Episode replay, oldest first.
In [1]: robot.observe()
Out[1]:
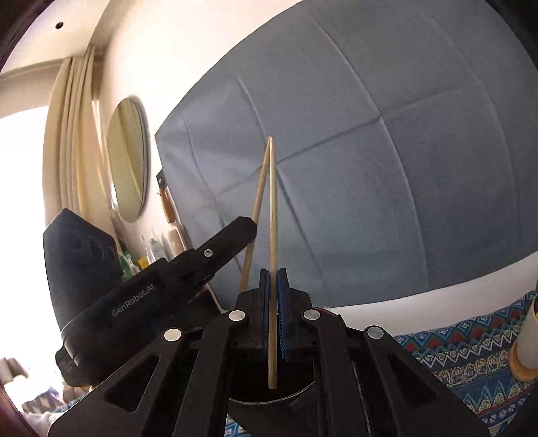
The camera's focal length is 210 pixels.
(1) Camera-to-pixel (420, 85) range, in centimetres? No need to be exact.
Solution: 19 cm.
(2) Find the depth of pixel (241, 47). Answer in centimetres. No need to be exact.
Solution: 33 cm.
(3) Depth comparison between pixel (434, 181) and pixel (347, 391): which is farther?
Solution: Pixel (434, 181).
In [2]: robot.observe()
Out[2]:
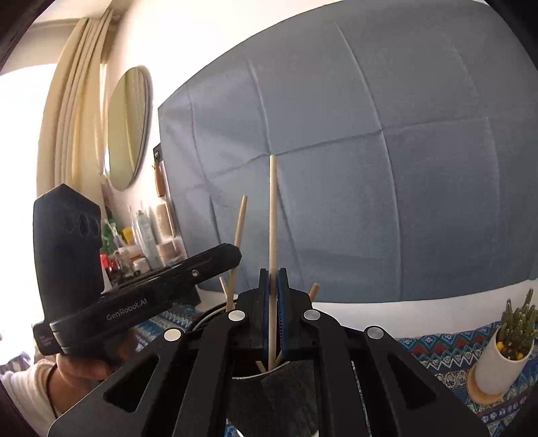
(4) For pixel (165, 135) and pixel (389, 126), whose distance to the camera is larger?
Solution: Pixel (165, 135).
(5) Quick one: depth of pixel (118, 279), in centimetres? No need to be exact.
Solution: 58 cm.
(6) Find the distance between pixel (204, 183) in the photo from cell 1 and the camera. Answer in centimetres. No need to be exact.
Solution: 49 cm.
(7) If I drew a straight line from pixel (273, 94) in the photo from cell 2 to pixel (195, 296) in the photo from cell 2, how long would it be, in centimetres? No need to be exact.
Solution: 63 cm.
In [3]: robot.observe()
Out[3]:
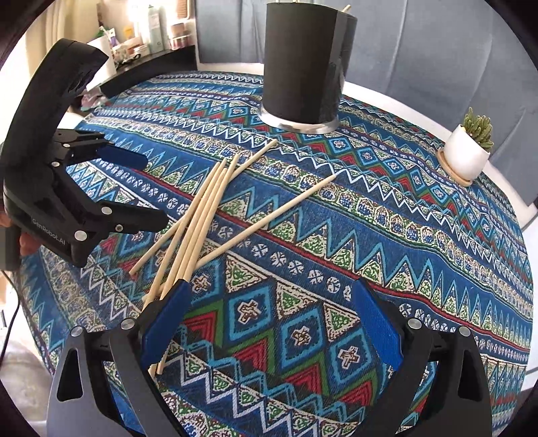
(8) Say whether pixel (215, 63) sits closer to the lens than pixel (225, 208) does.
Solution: No.
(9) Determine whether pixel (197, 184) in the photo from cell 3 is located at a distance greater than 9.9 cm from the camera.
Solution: Yes.
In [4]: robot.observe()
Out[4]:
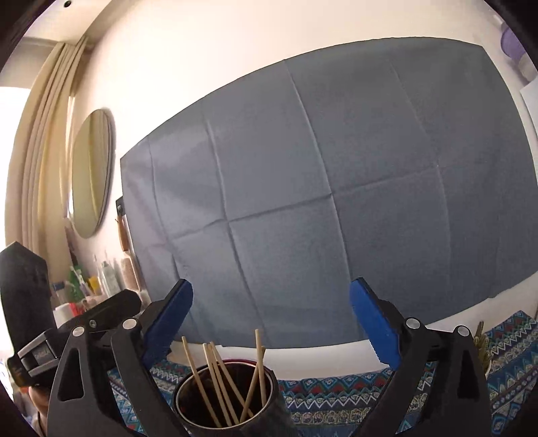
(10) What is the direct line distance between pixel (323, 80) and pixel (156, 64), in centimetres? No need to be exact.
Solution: 55 cm.
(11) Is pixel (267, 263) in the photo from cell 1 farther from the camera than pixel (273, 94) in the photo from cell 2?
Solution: Yes.
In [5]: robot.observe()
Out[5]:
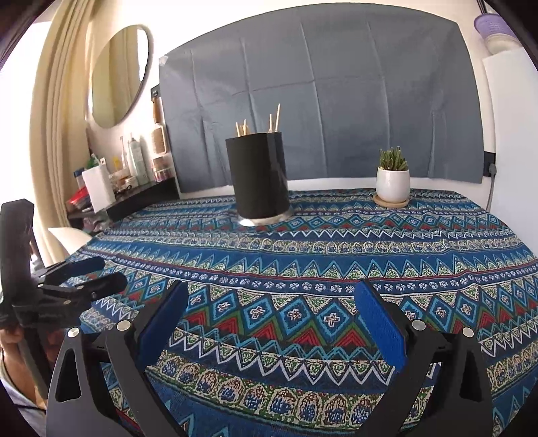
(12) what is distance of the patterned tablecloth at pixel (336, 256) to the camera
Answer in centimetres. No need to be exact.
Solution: 25 cm.
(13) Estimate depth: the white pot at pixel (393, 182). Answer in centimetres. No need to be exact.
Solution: 35 cm.
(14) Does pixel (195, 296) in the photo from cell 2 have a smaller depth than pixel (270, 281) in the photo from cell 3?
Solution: No.
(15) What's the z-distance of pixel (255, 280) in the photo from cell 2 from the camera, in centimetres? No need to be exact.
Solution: 48 cm.
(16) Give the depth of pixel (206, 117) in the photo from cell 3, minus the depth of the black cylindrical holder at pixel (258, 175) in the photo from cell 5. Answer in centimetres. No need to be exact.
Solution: -10 cm.
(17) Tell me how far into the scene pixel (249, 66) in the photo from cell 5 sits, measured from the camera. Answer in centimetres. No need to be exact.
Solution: 52 cm.
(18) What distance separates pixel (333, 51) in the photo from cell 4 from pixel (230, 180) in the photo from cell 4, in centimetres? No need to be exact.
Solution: 35 cm.
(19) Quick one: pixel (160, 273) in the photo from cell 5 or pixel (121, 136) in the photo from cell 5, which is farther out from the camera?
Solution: Pixel (121, 136) in the photo from cell 5.
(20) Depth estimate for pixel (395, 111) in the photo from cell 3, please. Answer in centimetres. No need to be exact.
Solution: 37 cm.
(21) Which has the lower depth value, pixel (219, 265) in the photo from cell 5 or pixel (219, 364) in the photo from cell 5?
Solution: Pixel (219, 364) in the photo from cell 5.
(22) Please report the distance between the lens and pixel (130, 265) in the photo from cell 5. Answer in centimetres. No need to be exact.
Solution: 30 cm.
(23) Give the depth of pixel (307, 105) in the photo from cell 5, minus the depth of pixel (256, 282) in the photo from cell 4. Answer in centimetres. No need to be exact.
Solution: 12 cm.
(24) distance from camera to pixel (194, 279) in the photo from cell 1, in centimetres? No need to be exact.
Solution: 11 cm.
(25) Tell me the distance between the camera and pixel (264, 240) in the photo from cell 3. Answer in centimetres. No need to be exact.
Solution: 15 cm.
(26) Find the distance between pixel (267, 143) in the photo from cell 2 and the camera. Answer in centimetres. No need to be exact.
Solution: 37 cm.
